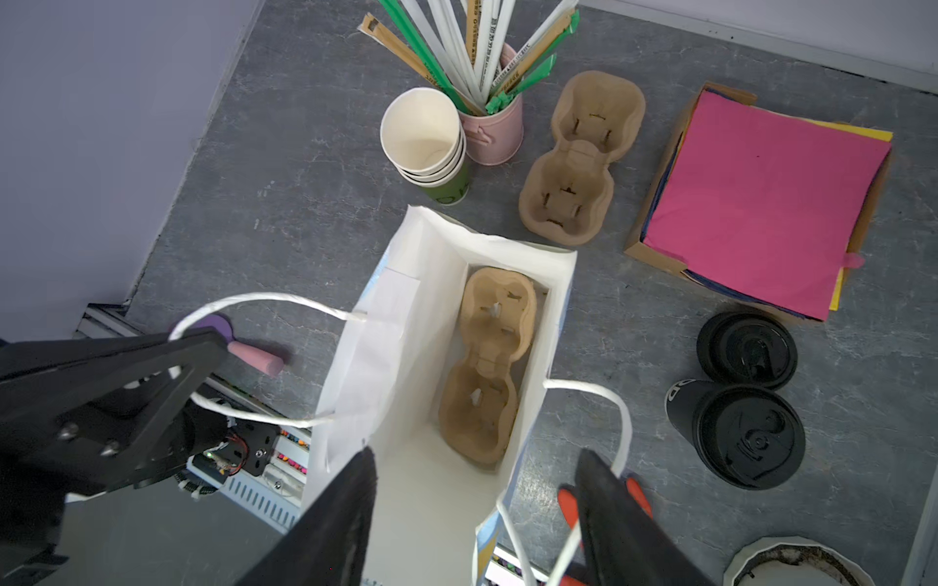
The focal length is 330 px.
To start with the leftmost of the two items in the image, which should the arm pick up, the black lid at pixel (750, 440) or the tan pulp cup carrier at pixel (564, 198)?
The tan pulp cup carrier

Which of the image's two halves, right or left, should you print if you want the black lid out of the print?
Left

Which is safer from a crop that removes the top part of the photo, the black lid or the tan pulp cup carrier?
The black lid

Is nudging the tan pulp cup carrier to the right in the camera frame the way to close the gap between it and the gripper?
No

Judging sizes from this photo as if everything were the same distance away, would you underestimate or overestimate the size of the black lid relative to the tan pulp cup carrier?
Overestimate

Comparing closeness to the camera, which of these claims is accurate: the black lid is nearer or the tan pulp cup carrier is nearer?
The black lid is nearer

